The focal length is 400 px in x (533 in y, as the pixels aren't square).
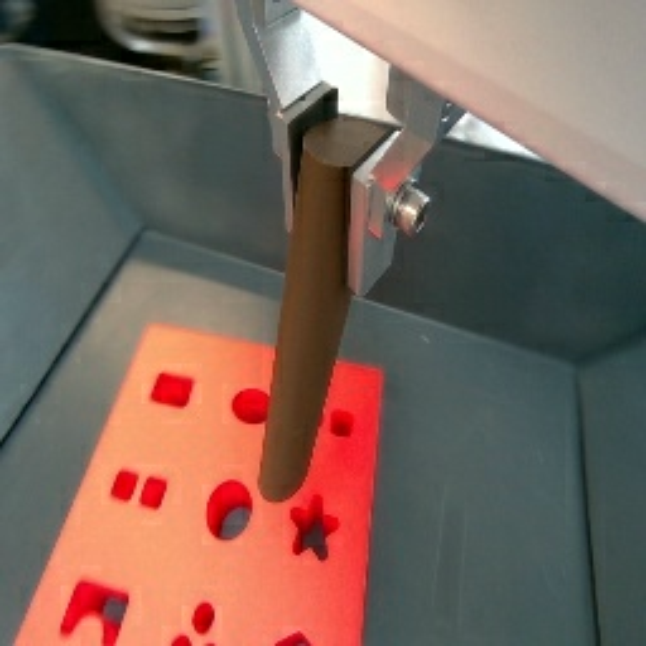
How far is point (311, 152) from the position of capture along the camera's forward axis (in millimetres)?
124

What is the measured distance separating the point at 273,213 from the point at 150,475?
0.793 ft

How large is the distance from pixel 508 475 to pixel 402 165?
0.324 metres

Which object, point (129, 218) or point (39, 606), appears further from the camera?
point (129, 218)

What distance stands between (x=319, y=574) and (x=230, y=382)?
0.468ft

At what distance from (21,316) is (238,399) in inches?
9.63

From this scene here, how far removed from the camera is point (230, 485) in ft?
1.032

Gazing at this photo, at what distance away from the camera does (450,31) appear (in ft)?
0.230

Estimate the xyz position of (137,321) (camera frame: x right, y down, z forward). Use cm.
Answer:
(-20.2, -0.1, 44.4)

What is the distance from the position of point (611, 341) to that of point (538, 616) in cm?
21.6

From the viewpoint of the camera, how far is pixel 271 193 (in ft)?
1.422

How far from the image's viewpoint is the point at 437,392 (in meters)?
0.402

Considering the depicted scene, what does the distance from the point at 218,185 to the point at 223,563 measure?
301 mm

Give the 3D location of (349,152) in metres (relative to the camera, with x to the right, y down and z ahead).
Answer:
(0.011, -0.041, 0.125)

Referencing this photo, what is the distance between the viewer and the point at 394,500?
1.151 feet

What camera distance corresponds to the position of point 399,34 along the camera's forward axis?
0.253ft

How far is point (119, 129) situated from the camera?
448 mm

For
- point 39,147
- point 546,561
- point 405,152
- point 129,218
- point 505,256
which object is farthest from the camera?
point 129,218

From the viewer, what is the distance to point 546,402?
1.301 feet

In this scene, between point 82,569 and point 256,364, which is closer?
point 82,569

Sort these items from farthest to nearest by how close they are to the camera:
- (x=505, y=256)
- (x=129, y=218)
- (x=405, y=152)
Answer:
(x=129, y=218) > (x=505, y=256) > (x=405, y=152)

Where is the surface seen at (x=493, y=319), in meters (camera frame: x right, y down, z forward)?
(0.190, -0.003, 0.420)

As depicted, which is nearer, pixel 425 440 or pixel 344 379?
pixel 344 379
